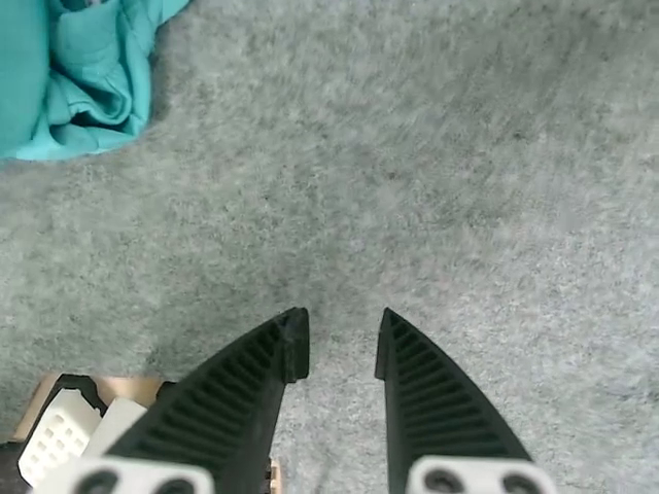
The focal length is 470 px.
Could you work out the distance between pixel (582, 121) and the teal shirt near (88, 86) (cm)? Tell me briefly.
Estimated: 20.0cm.
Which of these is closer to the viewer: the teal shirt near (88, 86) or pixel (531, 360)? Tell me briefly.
The teal shirt near (88, 86) is nearer the lens.
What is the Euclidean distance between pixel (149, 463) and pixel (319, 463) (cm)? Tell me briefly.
22.0cm
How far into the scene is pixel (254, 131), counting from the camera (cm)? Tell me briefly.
About 19.9cm.
